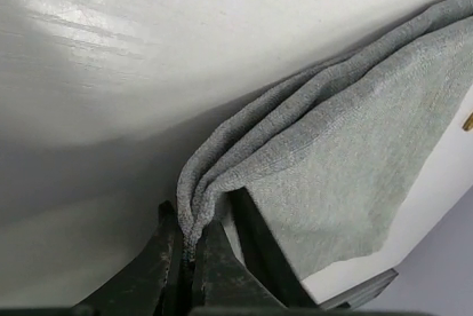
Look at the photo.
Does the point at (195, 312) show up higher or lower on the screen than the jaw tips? lower
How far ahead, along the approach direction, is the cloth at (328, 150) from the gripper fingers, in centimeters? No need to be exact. 6
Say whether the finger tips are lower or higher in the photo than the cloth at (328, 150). lower
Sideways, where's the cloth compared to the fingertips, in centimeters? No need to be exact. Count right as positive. 6
